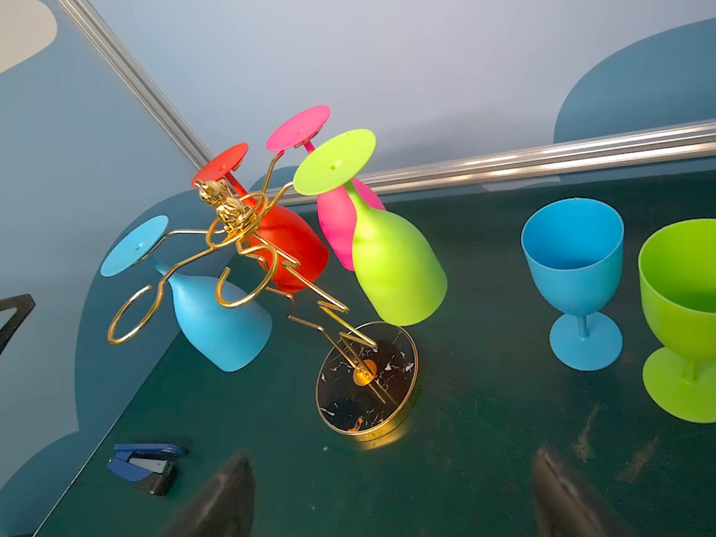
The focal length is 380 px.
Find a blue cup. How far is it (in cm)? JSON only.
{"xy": [573, 234], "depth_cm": 37.6}
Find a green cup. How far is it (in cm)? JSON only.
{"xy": [714, 269], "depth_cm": 30.3}
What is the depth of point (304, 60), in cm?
63.6
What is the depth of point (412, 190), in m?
0.704
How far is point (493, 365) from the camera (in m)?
0.465
